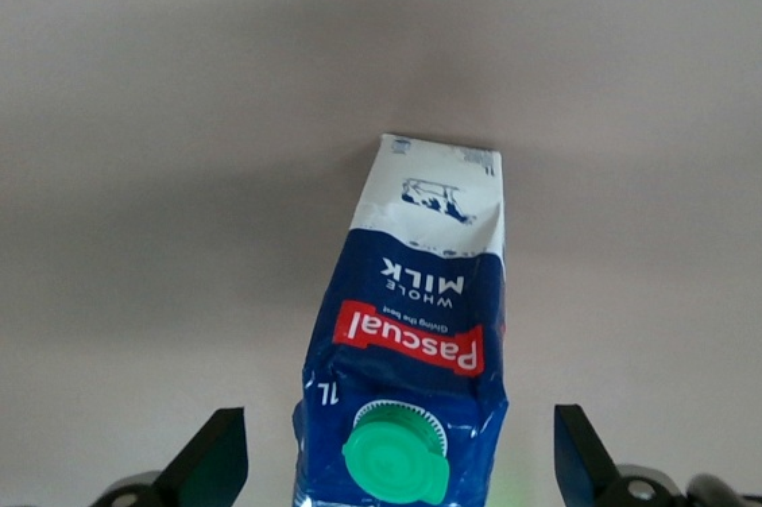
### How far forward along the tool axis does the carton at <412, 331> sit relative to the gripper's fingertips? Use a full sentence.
The remaining forward travel before the fingers are even with the carton at <412, 331> is 31 millimeters.

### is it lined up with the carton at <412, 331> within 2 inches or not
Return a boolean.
true

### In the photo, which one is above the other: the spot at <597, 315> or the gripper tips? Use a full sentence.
In the photo, the spot at <597, 315> is above the gripper tips.

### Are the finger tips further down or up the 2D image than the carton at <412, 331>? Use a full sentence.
In the 2D image, the finger tips appear further down.

